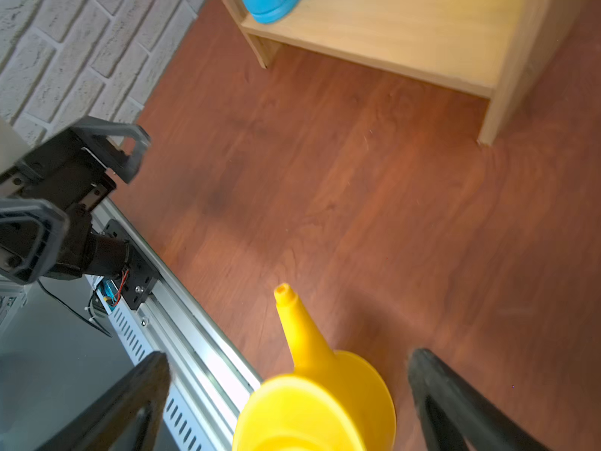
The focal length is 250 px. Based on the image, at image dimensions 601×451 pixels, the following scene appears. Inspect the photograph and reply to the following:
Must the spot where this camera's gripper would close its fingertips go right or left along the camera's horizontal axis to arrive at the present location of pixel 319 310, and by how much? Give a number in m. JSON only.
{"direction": "right", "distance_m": 0.025}

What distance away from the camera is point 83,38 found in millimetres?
512

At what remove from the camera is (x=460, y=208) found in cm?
25.9

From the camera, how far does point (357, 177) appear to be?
0.314 metres

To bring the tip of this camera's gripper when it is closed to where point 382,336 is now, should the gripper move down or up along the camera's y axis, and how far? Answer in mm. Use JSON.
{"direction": "down", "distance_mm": 56}

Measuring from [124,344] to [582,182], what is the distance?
1.949 feet

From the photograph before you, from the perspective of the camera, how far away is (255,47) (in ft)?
1.357

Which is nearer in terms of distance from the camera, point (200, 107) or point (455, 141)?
point (455, 141)

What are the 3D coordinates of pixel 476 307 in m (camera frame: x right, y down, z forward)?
(0.160, 0.069, 0.238)

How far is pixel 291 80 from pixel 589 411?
46.9cm

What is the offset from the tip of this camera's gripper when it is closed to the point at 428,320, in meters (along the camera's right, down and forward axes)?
(0.126, 0.036, 0.154)

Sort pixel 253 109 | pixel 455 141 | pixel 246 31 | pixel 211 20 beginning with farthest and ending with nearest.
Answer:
pixel 211 20
pixel 253 109
pixel 246 31
pixel 455 141

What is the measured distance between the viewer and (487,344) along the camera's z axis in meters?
0.229

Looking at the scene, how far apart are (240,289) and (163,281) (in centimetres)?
14.5

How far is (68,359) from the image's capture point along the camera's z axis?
41.8cm

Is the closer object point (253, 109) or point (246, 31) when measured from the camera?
point (246, 31)

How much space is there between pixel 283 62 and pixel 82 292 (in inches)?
21.03

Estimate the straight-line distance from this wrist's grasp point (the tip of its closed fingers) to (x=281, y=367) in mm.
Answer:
239

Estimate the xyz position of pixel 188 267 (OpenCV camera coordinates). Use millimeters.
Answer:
(-182, 62, 402)

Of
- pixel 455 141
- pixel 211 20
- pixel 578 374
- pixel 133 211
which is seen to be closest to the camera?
pixel 578 374

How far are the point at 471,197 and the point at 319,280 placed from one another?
17.9cm

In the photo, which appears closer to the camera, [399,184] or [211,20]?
[399,184]

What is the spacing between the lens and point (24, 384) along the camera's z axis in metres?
0.436

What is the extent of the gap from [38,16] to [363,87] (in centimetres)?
63.0

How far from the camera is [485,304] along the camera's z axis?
236 mm

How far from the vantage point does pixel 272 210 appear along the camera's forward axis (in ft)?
1.183

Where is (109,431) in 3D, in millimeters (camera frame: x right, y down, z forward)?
(-50, 50, 65)
